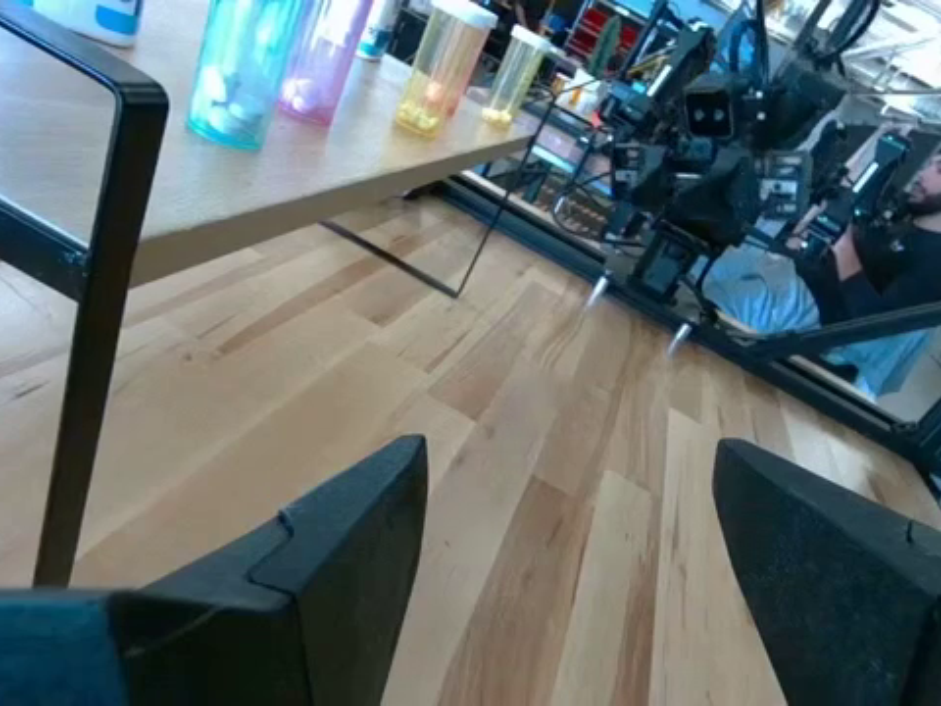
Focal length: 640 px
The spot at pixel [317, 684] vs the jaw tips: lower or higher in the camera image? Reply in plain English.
The spot at pixel [317, 684] is lower in the camera image.
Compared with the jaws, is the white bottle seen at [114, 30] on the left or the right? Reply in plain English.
The white bottle seen at [114, 30] is positioned to the gripper's left.
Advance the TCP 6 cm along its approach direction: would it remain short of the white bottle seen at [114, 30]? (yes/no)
yes
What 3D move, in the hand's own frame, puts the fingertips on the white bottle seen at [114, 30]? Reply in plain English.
In gripper coordinates, the offset from the fingertips to the white bottle seen at [114, 30] is 15.0 cm left, 8.7 cm up and 14.1 cm forward.
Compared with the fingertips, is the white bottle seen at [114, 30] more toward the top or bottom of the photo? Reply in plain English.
The white bottle seen at [114, 30] is closer to the top edge than the fingertips.
